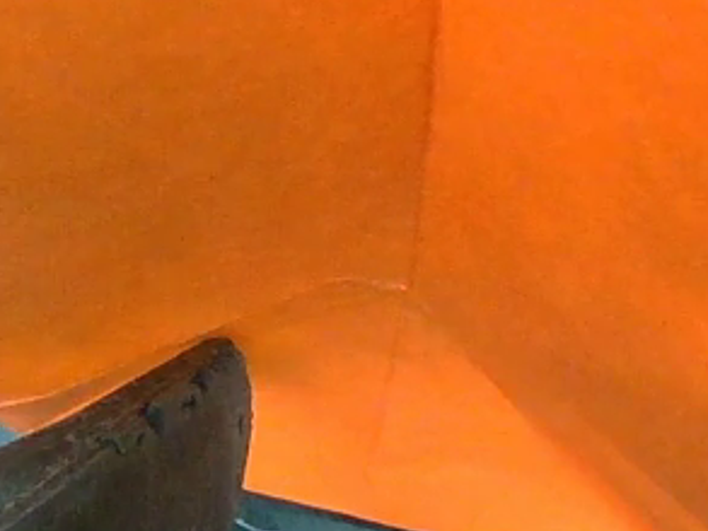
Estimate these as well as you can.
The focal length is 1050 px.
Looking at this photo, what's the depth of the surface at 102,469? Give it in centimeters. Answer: 10.9
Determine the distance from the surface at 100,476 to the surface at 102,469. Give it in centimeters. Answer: 0.1
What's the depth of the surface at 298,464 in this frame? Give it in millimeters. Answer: 169
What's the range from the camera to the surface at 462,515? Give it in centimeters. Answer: 16.9
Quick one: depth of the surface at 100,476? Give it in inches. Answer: 4.3
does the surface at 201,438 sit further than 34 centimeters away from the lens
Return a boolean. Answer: false
